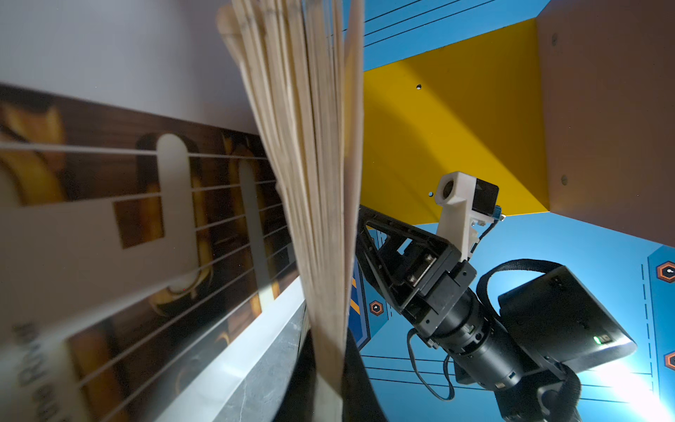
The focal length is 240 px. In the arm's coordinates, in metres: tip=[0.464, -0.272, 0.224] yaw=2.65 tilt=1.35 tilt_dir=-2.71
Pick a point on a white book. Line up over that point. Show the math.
White book: pixel (91, 227)
Where the gripper would land: (245, 342)
Error right in the image ~ -0.068 m
Error up in the image ~ 0.027 m
Image right, in the arm's axes = (cos(yaw), sin(yaw)) = (cos(2.65), sin(2.65)) = (-0.882, 0.472)
Image up, in the arm's axes = (-sin(yaw), cos(yaw)) = (-0.472, -0.882)
Move = error right * image right + error up * image up = -0.068 * (-0.882, 0.472) + 0.027 * (-0.472, -0.882) = (0.047, -0.056) m
Target = tip + move = (0.464, -0.272) + (0.047, -0.056) = (0.511, -0.328) m
Length of the move = sqrt(0.047**2 + (-0.056)**2) = 0.073 m
Lined up to begin with (within 0.02 m)? 0.073 >= 0.02, so no
